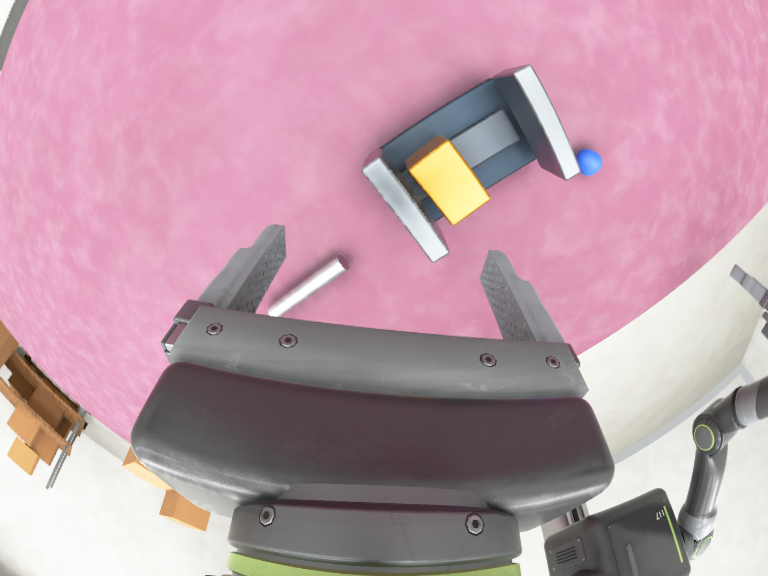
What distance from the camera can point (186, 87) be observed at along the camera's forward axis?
8.64 inches

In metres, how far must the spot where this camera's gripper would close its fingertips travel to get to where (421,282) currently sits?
0.198

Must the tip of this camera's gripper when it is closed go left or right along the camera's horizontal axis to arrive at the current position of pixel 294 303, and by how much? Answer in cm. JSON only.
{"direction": "left", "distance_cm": 10.7}

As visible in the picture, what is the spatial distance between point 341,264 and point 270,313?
11.7 cm

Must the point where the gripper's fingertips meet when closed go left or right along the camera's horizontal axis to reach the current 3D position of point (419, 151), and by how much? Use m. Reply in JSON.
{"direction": "right", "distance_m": 0.028}

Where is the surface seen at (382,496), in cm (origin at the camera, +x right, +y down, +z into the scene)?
(0.0, 3.2, 3.9)

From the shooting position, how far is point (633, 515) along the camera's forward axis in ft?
1.094

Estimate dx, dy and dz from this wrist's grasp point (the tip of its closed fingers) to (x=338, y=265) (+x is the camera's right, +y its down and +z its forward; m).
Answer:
(-0.050, -0.004, 0.158)

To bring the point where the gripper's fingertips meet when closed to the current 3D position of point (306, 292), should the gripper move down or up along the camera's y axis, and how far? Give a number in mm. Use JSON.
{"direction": "down", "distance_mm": 25}

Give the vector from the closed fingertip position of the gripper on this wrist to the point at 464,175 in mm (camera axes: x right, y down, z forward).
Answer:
(59, -65, 50)

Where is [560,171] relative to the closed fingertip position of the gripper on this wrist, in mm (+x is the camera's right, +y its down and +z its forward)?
(137, -71, 35)

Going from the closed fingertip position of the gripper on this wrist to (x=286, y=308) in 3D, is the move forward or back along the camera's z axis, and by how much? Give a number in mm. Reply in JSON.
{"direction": "forward", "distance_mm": 190}

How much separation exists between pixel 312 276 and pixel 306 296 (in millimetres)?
27

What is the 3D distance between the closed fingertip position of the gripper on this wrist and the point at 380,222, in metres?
0.159

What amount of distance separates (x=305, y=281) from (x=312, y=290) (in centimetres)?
1.3

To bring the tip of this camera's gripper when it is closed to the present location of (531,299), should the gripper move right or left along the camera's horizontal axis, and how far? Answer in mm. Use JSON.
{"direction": "right", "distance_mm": 63}

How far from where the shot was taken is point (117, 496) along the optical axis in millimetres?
3132

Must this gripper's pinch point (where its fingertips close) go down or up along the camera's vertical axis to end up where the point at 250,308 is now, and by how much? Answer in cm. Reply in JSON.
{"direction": "down", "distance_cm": 2.8}

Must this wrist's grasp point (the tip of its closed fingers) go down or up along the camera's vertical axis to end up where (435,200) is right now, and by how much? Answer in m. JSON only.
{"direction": "up", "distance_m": 0.048}

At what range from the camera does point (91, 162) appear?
24.6 centimetres
